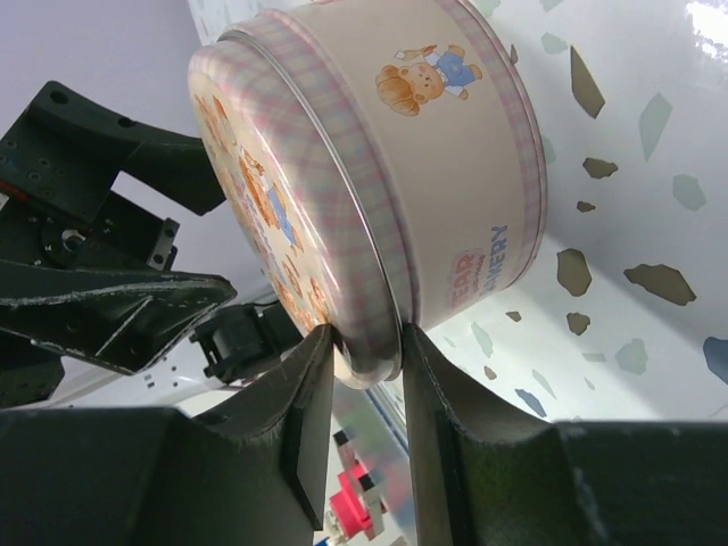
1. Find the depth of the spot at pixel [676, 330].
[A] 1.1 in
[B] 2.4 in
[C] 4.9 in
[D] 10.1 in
C
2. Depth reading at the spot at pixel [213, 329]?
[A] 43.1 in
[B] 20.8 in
B
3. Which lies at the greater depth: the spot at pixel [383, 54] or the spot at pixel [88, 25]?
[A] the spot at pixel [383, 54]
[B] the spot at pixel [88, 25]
B
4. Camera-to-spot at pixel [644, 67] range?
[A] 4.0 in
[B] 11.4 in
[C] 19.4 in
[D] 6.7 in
A
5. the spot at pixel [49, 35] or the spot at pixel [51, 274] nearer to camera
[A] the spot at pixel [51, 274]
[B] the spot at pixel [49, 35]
A
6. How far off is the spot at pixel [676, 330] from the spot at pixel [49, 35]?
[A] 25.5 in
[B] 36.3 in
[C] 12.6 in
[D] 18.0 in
A
